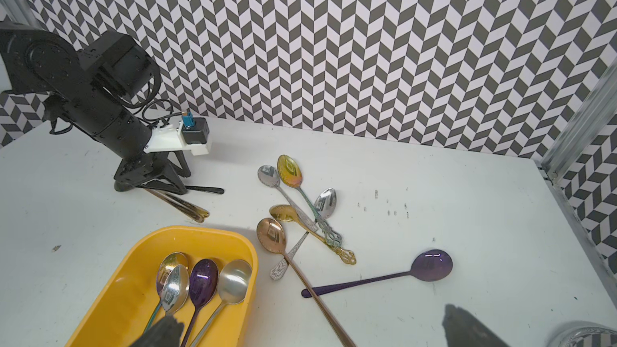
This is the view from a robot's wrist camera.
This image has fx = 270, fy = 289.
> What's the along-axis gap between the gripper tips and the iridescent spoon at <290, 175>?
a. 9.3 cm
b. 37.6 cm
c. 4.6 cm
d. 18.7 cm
b
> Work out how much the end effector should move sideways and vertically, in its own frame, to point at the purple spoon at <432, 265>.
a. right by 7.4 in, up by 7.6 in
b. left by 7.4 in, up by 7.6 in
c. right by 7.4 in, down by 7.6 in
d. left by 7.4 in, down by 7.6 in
c
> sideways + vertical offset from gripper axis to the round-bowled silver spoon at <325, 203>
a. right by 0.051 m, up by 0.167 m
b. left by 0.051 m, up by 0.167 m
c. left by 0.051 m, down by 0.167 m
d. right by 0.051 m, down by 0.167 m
d
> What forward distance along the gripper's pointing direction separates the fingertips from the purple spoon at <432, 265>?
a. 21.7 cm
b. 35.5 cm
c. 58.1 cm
a
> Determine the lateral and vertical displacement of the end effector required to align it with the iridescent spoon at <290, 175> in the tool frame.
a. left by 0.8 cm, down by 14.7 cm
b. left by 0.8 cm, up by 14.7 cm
a
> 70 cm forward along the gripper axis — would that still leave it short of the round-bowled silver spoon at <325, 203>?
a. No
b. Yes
a
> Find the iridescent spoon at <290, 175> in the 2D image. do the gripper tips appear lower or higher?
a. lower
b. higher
a
